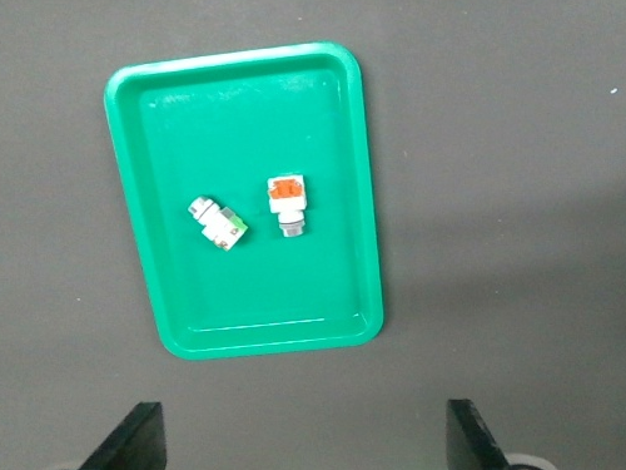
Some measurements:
[request] Give me the range from the camera to the spot at 388,212. (Unit: m)
[reply] 0.546 m.
[request] Distance of the spot at 501,64 from the lens? (Unit: m)
[reply] 0.498 m.
[request] please estimate depth for the spot at 78,411
(Unit: m)
[reply] 0.643 m.
